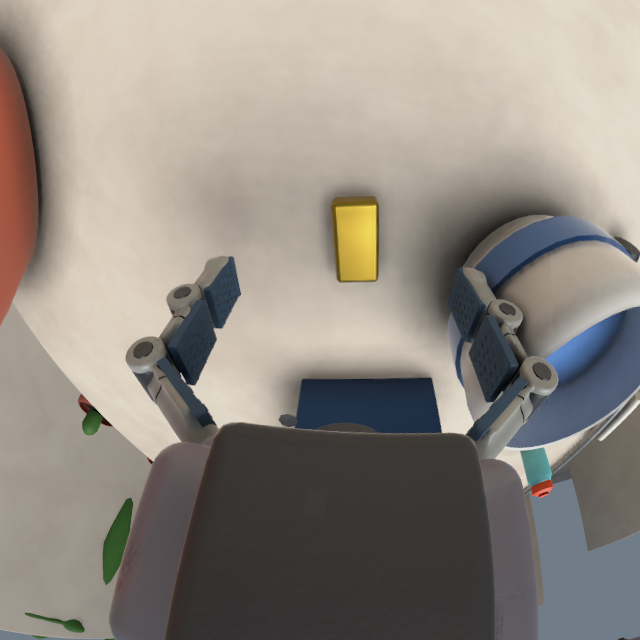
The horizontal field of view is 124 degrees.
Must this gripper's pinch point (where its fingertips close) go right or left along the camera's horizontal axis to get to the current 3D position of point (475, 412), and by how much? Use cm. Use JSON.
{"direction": "right", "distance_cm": 6.5}

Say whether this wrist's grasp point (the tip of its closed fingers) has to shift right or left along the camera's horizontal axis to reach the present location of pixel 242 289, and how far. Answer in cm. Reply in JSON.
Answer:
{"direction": "left", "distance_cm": 6.8}

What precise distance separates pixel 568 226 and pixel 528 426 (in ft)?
0.447

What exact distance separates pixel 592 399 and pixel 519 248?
5.37 inches

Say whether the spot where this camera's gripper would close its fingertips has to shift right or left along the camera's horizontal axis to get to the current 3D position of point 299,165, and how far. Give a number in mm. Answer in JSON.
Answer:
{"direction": "left", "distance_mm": 24}

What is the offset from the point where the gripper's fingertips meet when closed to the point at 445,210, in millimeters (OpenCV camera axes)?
(61, -45, 17)

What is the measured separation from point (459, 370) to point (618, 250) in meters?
0.116

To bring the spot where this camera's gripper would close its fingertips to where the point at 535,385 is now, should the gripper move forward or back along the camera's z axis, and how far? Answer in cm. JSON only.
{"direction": "back", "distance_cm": 6.4}

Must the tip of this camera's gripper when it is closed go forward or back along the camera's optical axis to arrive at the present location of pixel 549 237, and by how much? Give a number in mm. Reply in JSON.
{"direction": "back", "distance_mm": 32}

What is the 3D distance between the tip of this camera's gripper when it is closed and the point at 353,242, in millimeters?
33

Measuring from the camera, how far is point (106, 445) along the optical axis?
1138 millimetres

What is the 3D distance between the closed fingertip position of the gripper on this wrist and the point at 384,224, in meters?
0.053

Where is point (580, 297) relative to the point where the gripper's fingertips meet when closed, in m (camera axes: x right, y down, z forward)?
(0.087, 0.011, -0.056)

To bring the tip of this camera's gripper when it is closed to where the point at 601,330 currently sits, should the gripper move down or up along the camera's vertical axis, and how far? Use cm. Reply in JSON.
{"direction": "down", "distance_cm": 2.7}

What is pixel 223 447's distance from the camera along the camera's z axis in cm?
2.9

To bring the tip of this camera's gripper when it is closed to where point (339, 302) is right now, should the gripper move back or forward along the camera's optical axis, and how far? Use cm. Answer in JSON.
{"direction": "forward", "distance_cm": 6.9}

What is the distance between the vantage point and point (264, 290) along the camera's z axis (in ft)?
0.675

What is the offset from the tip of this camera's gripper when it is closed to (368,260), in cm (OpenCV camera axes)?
(1.6, -1.5, 3.0)

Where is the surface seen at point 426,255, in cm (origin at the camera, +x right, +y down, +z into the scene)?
(6.7, -4.1, 17.7)

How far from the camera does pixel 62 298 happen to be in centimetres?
22.9
